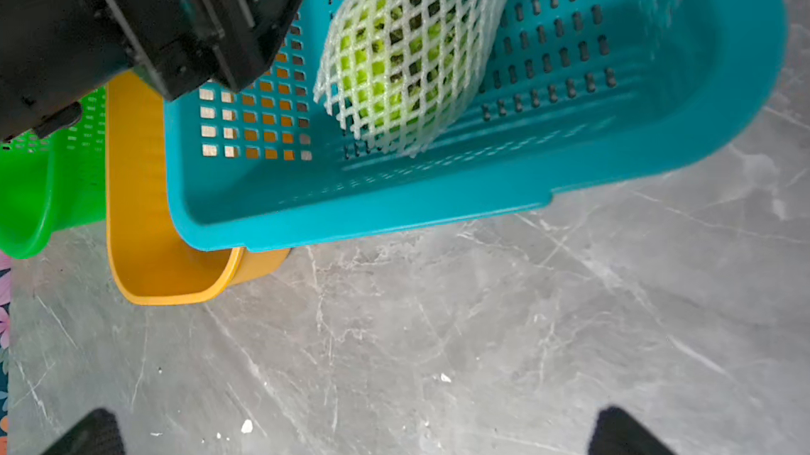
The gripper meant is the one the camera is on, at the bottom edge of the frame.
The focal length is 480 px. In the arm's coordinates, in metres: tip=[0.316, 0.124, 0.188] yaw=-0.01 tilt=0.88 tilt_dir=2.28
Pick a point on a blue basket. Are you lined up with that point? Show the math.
Blue basket: at (451, 204)
Where the gripper would land if lowered vertically: (574, 323)
Gap right in the picture ≈ -0.010 m
Gap up in the picture ≈ 0.048 m
Picture right, in the arm's axes = (cos(yaw), sin(yaw)) = (cos(-0.01), sin(-0.01)) = (1.000, -0.010)
Picture up, in the arm's axes = (-sin(yaw), cos(yaw)) = (0.010, 1.000)
Move = gap right · picture right + gap up · picture up = -0.010 · (1.000, -0.010) + 0.048 · (0.010, 1.000) = (-0.010, 0.048) m
Target = tip + move = (0.316, 0.124) + (-0.010, 0.048) = (0.306, 0.172) m
Length of the move = √((-0.010)² + 0.048²) = 0.049 m
Lined up (within 0.02 m)? 0.049 ≥ 0.02, so no
